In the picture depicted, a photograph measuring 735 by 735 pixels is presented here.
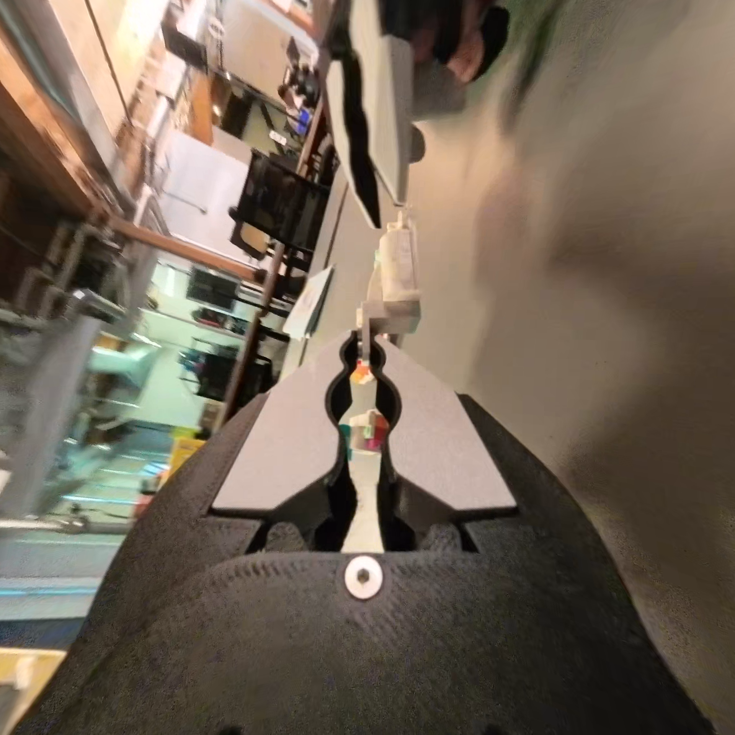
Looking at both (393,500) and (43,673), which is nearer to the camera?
(393,500)

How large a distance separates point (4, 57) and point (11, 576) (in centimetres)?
532.5

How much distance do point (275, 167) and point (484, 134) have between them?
2.175 m

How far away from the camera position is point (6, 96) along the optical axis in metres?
2.444

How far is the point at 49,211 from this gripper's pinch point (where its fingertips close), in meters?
5.618

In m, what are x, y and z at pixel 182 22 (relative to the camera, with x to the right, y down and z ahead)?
(-2.798, -5.223, 4.662)

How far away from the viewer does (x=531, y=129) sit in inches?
6.77

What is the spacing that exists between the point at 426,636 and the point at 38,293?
5540 mm

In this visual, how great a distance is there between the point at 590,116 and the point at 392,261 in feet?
0.366

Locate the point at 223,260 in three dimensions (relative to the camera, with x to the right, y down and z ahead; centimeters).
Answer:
(-220.5, -163.7, 471.7)

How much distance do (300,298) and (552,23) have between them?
522mm

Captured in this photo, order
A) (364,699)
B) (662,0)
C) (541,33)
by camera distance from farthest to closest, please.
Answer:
(541,33), (662,0), (364,699)

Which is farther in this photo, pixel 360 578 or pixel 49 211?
pixel 49 211

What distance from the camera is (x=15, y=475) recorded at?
377.4cm

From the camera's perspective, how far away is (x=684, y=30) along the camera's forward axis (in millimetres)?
112

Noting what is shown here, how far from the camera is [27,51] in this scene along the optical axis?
2.274 m

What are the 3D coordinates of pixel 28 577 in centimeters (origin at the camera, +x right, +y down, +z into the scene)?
(-407.2, 252.1, 370.9)

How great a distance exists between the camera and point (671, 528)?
8.2 cm

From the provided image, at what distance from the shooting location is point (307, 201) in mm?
2095

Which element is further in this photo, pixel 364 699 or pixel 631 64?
pixel 631 64

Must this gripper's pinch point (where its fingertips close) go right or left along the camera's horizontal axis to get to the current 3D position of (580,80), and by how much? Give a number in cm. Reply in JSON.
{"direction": "right", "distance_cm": 10.3}

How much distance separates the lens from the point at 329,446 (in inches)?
3.07

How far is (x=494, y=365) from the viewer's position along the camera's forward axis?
0.495ft

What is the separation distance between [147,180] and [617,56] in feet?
21.471

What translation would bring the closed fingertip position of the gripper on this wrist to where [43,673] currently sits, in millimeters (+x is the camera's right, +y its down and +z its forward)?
(-347, 343, 178)

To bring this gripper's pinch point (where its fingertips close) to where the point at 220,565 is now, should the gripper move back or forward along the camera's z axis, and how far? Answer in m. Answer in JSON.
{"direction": "back", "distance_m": 0.098}

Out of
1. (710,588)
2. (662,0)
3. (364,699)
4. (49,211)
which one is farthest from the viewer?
(49,211)
